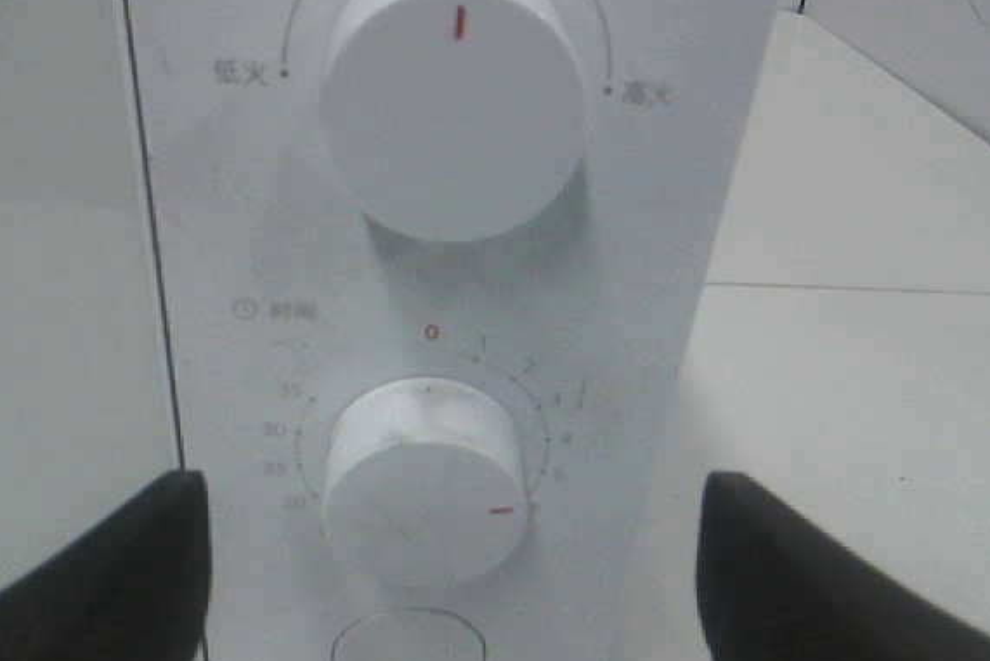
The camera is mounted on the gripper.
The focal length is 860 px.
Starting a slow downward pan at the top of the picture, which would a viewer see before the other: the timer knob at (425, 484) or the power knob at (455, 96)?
The power knob.
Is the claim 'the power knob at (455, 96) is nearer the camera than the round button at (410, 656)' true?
Yes.
